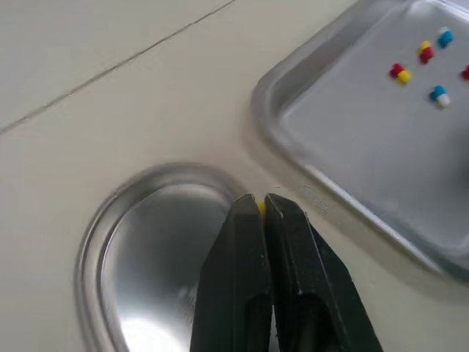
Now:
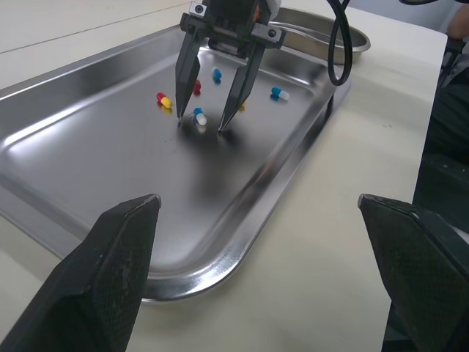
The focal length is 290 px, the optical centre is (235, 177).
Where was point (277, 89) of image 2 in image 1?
out of view
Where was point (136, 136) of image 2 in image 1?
[379, 111]
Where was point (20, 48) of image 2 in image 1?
out of view
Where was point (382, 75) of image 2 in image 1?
out of view
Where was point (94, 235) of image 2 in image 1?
on the gripper
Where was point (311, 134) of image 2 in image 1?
out of view
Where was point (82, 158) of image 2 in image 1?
[340, 130]
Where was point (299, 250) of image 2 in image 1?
out of view
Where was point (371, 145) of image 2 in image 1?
out of view
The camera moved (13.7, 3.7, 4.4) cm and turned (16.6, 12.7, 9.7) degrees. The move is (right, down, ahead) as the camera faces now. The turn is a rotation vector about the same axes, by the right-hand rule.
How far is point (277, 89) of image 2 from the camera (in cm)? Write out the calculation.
In image 1: out of view, so can't triangulate
Estimated depth ≈ 29.2 cm
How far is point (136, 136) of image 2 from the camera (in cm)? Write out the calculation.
In image 1: (379, 111)
Lens distortion: small
Corrected for the turn = (379, 111) rotated by (-16.6, -12.7, -9.7) degrees = (298, 182)
Disparity in x = 298 − 136 = 162 px
Pixels from centre = 298 − 235 = 63 px
Depth = (focal length × move right − pixels from centre × move ahead) / disparity = (290 × 13.7 − 63 × 4.4) / 162 = (3973 − 277.2) / 162 = 3695.8 / 162 = 22.8 cm
